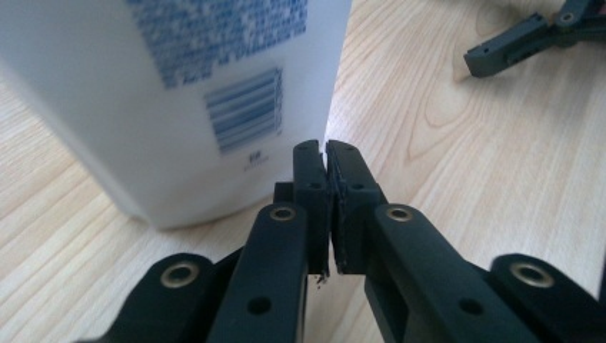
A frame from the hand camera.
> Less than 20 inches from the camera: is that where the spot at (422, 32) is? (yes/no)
yes
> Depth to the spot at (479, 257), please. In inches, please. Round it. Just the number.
6
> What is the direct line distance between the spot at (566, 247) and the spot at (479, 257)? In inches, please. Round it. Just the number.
2
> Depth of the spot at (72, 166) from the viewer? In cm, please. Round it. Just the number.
15
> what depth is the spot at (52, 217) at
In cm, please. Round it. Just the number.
13
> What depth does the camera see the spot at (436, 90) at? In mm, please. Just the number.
190
